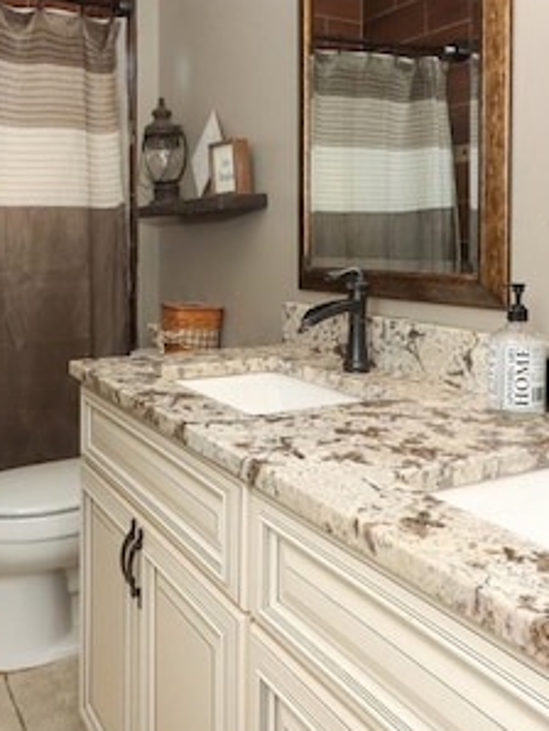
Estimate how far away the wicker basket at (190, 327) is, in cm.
200.4
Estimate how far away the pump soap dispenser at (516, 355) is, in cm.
105.7
